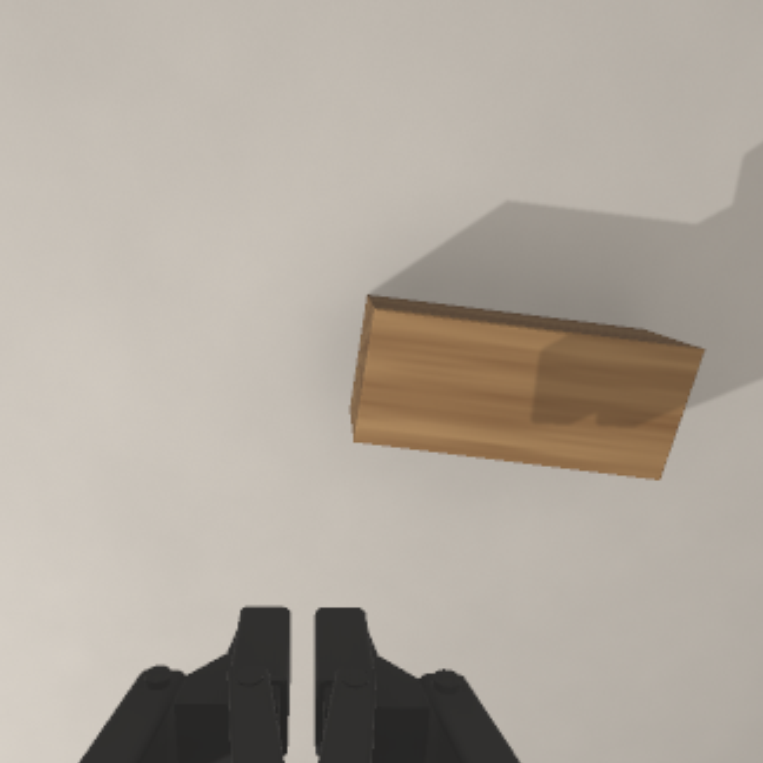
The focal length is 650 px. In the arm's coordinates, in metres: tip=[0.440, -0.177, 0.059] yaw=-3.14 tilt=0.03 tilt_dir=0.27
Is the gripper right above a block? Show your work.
Block: pixel (519, 387)
Spot straight below the gripper: (312, 478)
Error right in the picture ≈ 0.054 m
Error up in the picture ≈ 0.041 m
Picture right, in the arm's axes = (cos(yaw), sin(yaw)) = (cos(-3.14), sin(-3.14)) = (-1.000, -0.002)
Picture up, in the arm's axes = (-sin(yaw), cos(yaw)) = (0.002, -1.000)
Move = error right * picture right + error up * picture up = 0.054 * (-1.000, -0.002) + 0.041 * (0.002, -1.000) = (-0.054, -0.041) m
New position = tip + move = (0.440, -0.177) + (-0.054, -0.041) = (0.386, -0.218) m
Length of the move = sqrt((-0.054)^2 + (-0.041)^2) = 0.068 m
Lined up (within 0.02 m)? 0.068 >= 0.02, so no
